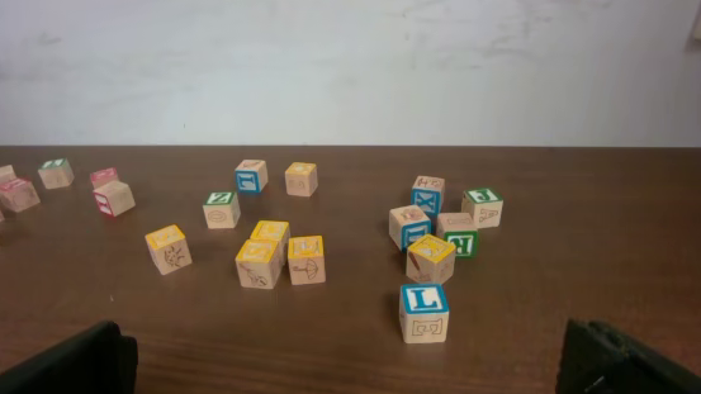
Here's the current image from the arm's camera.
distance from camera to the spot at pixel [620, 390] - 7.3 cm
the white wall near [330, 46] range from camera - 57.0 cm
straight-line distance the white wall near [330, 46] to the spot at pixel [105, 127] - 40.4 cm
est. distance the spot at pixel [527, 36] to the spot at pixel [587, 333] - 54.6 cm
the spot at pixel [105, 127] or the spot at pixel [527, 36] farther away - the spot at pixel [105, 127]
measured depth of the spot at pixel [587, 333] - 8.3 cm
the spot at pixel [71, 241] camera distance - 43.5 cm
